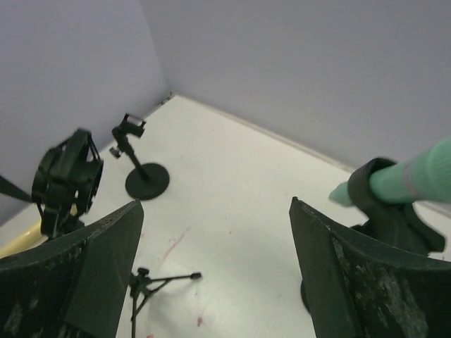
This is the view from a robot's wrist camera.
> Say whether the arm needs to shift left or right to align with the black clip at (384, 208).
right
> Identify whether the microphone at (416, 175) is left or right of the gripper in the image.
right
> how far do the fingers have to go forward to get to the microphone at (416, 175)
46 millimetres
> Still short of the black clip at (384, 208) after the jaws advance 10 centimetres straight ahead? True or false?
false
